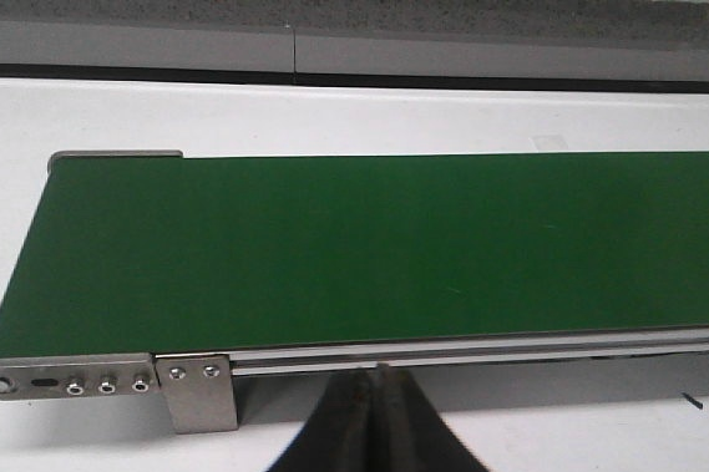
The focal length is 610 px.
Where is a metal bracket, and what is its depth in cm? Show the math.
Location: (196, 380)
Edges: (164, 395), (232, 390)
Size in pixels = √((232 - 164)² + (395 - 390)²) = 68 px
Actual size ≈ 3.3 cm
Depth = focal length · actual size / size in pixels = 610 · 3.3 / 68 = 29.6 cm
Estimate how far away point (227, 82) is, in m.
0.579
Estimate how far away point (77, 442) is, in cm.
32.7
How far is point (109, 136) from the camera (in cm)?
50.8
